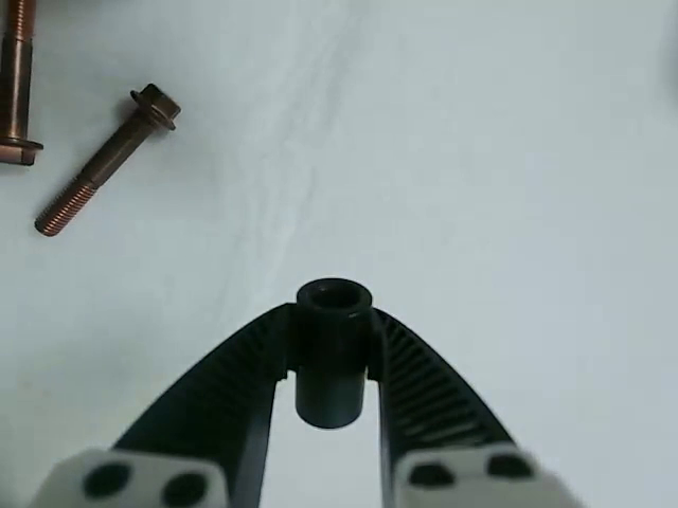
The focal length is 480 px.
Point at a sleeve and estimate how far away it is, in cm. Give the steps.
Position in the image: (331, 355)
Opposite edges: (334, 278), (334, 428)
Size in pixels = 428 - 278 = 150 px
Physical size ≈ 4.2 cm
Distance = focal length * physical size / size in pixels = 480 * 4.2 / 150 = 13.4 cm
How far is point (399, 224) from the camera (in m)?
0.22
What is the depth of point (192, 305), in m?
0.21
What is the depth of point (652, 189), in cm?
24.9
